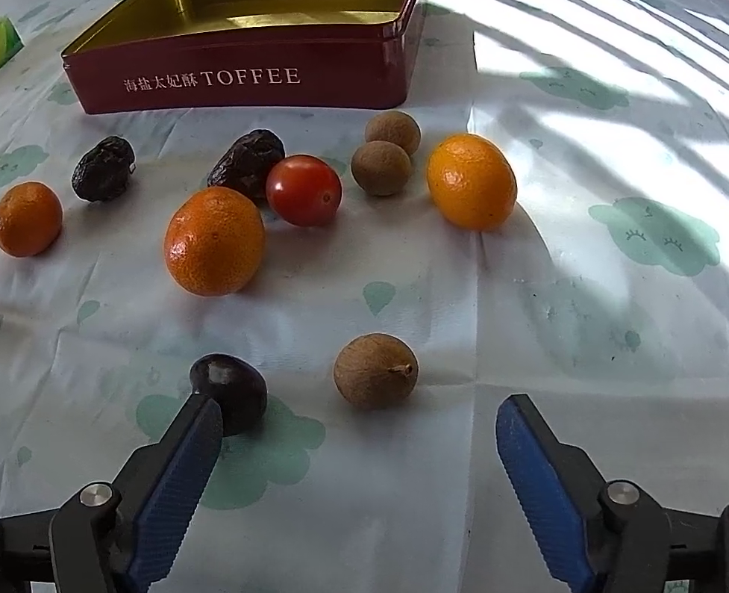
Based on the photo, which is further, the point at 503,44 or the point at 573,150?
the point at 503,44

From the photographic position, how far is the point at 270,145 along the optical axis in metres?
0.18

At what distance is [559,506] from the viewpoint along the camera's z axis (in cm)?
7.4

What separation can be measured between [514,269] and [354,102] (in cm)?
12.9

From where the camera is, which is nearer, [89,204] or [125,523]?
[125,523]

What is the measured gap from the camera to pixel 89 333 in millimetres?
171

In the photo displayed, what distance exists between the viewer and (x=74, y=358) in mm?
165

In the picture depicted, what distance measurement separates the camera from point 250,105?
0.811ft

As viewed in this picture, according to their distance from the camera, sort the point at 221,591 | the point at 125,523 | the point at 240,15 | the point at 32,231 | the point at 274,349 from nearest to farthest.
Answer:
the point at 125,523
the point at 221,591
the point at 274,349
the point at 32,231
the point at 240,15

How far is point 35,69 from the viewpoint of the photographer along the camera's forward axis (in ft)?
1.13

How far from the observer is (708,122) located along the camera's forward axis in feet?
0.74

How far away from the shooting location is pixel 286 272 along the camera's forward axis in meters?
0.18

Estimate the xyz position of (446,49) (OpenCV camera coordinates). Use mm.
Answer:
(55, -164, 273)

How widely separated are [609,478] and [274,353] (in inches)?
4.92

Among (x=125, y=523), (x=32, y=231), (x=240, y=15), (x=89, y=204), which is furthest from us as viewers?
(x=240, y=15)

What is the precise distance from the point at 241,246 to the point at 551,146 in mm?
163

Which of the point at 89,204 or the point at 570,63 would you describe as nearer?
the point at 89,204

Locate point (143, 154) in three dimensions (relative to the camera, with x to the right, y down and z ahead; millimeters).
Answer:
(-127, -81, 233)

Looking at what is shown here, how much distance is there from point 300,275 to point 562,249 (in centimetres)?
10.8

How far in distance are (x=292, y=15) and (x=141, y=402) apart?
316 millimetres

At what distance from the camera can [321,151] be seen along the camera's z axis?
8.65 inches

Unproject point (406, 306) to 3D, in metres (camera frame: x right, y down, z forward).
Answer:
(0.015, 0.004, 0.169)

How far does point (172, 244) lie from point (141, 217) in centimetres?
6.6
